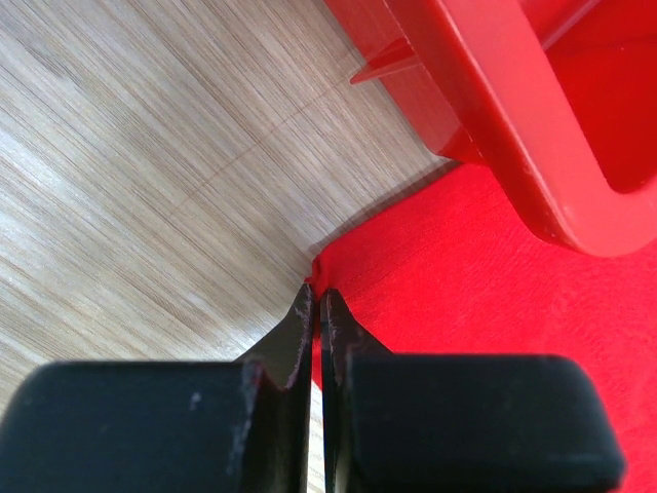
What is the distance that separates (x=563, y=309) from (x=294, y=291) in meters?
0.127

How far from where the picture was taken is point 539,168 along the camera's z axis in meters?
0.073

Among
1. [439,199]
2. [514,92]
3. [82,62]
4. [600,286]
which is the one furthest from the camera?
[600,286]

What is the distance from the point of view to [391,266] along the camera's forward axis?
0.157 m

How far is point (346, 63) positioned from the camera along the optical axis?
0.135 m

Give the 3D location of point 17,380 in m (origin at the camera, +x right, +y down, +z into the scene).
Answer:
(-0.103, 0.043, 0.131)

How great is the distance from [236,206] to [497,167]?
3.40 inches

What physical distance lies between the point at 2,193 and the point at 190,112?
0.195 feet

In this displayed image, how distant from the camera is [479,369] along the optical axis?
0.112 ft

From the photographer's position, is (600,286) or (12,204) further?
(600,286)

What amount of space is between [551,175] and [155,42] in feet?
0.371

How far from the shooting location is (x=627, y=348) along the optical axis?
20.4 cm

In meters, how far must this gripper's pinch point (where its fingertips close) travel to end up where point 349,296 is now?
0.013

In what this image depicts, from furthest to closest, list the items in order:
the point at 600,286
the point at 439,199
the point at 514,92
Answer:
the point at 600,286 > the point at 439,199 > the point at 514,92

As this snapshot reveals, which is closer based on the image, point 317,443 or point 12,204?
point 12,204

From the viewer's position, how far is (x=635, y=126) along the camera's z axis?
93 millimetres

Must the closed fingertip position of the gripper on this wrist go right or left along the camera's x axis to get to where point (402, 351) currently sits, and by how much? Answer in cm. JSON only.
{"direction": "right", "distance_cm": 3.4}

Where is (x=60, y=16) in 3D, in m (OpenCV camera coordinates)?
(-0.074, -0.064, 0.110)

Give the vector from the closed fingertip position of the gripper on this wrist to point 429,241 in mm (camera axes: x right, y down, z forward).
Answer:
(43, -21, 10)

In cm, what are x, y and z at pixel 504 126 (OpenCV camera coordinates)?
(3.0, -2.1, 7.0)

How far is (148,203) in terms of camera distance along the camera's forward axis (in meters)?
0.129

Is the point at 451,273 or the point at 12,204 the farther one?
the point at 451,273

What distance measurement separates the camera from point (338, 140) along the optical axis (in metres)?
0.141

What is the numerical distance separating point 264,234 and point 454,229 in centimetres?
7.5

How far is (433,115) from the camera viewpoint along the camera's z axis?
0.382 ft

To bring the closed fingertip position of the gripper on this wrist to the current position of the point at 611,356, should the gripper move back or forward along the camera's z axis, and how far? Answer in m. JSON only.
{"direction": "forward", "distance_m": 0.053}
